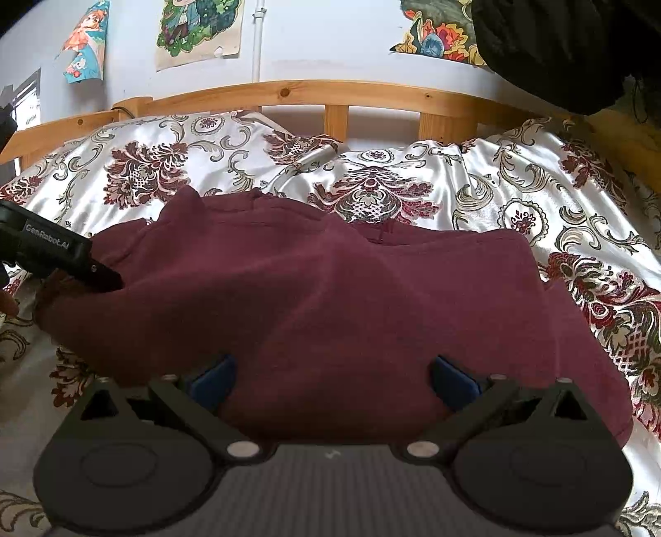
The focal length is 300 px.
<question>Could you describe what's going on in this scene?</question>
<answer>A black gripper with two dark blue-tipped fingers is at a maroon piece of clothing lying on a bed. The bed has pale bedding with a floral scroll pattern and a wooden rail, and colourful pictures hang on the white wall behind. Another black device reaches in from the left.</answer>
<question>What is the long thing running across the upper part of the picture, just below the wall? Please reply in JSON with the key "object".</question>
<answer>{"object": "wooden bed rail"}</answer>
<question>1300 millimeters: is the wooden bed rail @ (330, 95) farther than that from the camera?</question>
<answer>nope</answer>
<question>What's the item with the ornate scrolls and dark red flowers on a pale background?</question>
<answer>It is shiny patterned bedding spread over the bed.</answer>
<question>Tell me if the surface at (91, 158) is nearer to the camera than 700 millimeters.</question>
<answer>yep</answer>
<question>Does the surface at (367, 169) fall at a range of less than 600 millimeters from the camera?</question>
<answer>yep</answer>
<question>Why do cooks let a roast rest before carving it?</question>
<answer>Resting lets the juices settle back into the meat so that less runs out when it is cut.</answer>
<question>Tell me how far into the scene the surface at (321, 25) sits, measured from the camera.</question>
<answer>Maybe 501 millimeters.</answer>
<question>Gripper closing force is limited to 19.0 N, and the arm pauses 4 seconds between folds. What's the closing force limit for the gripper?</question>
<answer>19.0 N</answer>
